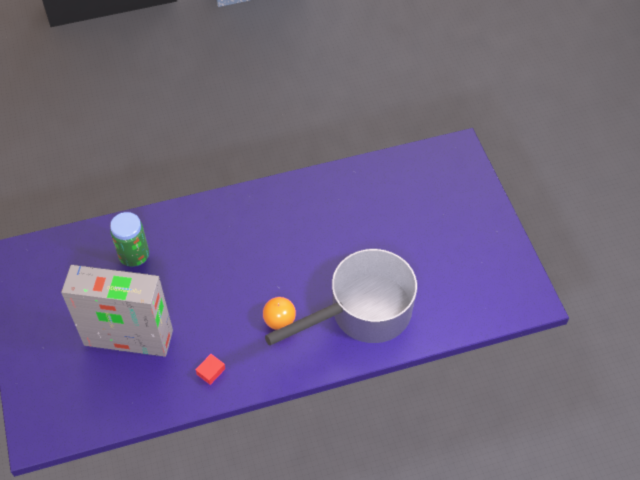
Operator: Tell me the distance between the block near (210, 369) and the pot near (365, 296).
Robot: roughly 0.36 metres
Operator: does the camera sit more than 4 metres from the pot near (365, 296)
Robot: no
Operator: Tell me the distance from the camera to the jar near (129, 239).
Robot: roughly 2.02 metres
Operator: camera-to-pixel (408, 373) minus camera-to-pixel (117, 328)?
Robot: roughly 1.03 metres
Operator: Check whether the distance from the camera to the box near (118, 310) exceeds 0.86 metres.
Robot: yes
Operator: How far into the scene is the block near (210, 369), counting from the camera?
Robot: roughly 1.94 metres
Operator: Pixel (138, 352) is less than 1 metre from camera, true?
Robot: no
Operator: Depth of pixel (165, 412) from the viewer?
Robot: roughly 1.91 metres
